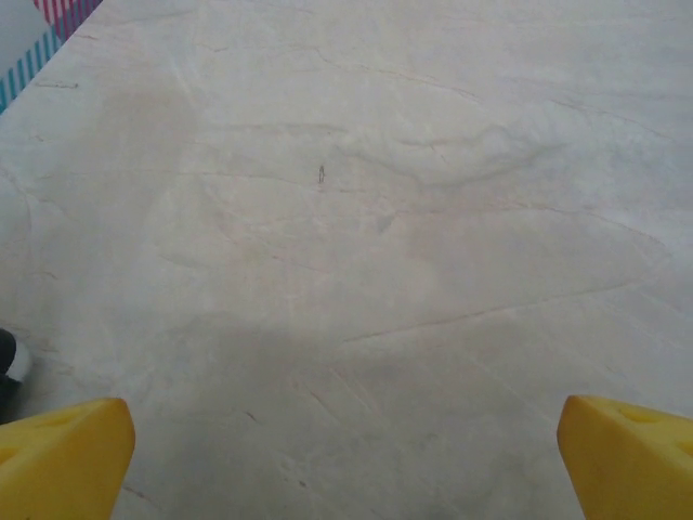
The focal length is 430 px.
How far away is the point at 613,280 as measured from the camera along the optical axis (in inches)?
5.80

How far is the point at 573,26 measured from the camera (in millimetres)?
225

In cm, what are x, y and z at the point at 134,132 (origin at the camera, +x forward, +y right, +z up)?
(23.9, -11.6, 7.3)

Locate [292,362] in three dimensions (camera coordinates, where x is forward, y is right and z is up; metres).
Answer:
(0.150, -0.017, -0.036)

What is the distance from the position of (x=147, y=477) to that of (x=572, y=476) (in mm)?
124

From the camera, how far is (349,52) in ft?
0.803

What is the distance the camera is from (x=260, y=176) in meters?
0.204

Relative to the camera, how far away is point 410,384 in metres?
0.140

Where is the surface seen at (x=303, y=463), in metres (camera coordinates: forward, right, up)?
(0.132, -0.011, -0.063)

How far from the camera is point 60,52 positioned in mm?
304

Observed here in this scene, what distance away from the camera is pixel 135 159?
226 mm

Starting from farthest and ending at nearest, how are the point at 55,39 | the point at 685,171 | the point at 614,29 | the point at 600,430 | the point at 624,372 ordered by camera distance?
the point at 55,39 > the point at 614,29 > the point at 685,171 > the point at 624,372 > the point at 600,430

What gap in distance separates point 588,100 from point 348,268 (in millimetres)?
138

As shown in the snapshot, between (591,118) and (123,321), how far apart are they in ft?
0.720

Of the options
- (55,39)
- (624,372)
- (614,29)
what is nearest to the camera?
(624,372)

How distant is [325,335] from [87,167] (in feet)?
0.562

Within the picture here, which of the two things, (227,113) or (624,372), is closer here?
(624,372)

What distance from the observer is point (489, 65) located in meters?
0.219

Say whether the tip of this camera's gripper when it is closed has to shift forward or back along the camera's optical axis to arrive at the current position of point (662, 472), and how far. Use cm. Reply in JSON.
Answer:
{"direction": "back", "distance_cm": 2.8}

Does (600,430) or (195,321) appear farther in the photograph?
(195,321)

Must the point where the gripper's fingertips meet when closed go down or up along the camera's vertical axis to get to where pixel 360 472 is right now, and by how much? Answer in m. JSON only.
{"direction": "down", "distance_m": 0.029}

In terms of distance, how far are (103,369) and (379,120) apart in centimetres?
16.4

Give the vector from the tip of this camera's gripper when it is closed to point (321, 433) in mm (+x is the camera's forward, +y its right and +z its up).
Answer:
(43, -7, -20)

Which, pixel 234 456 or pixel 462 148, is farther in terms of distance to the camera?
pixel 462 148

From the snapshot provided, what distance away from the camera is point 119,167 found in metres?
0.225

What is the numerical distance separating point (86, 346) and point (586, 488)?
6.80 inches

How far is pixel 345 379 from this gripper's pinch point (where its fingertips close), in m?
0.052
